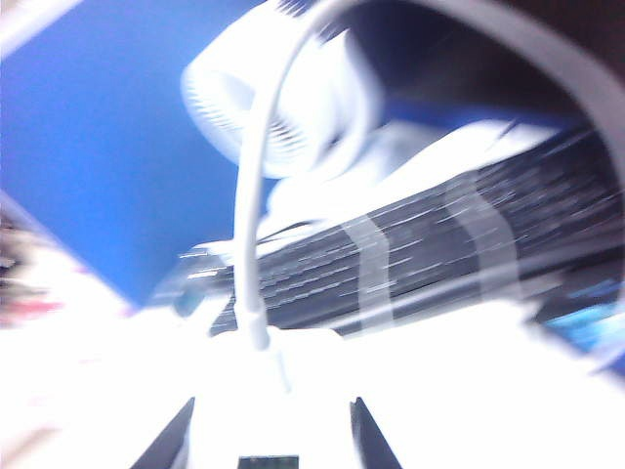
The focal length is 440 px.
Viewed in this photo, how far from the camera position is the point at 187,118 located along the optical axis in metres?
0.66

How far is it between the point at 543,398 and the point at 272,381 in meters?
0.26

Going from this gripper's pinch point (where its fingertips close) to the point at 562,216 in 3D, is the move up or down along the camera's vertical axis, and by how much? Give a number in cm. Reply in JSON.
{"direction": "up", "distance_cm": 5.0}

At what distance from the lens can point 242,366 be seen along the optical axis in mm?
94

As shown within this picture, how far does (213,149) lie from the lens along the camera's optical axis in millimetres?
687

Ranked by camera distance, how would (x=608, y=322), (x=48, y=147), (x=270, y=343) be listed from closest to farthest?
(x=270, y=343)
(x=608, y=322)
(x=48, y=147)

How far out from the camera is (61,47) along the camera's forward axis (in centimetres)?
57.7

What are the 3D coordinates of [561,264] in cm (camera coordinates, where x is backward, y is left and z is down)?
(-33.1, -18.0, 2.3)

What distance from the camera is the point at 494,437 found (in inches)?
11.29

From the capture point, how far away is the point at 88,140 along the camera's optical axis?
0.61 m

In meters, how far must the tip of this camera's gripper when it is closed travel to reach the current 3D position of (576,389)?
0.26

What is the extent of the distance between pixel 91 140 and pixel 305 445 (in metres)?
0.63

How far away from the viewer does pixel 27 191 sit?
57.5cm

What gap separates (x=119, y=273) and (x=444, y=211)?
47.9cm

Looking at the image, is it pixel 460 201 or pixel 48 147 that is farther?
pixel 48 147

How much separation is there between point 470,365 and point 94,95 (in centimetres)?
57.4

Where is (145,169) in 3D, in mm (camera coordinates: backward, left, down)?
(-655, 254, -93)

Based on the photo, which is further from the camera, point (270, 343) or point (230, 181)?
point (230, 181)

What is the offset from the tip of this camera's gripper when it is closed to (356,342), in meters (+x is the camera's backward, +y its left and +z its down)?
(-0.316, -0.045, 0.064)

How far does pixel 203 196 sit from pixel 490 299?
0.48m

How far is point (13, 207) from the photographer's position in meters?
0.57

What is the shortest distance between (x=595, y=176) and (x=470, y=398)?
0.687ft

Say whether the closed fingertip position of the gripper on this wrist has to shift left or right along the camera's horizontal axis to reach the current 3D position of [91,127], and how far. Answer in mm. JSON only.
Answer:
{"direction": "left", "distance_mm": 301}

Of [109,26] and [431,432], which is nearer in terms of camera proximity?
[431,432]

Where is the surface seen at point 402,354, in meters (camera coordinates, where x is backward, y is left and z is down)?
(-0.375, -0.072, 0.102)

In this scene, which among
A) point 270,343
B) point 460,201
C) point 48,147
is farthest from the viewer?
point 48,147

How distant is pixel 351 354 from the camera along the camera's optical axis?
404mm
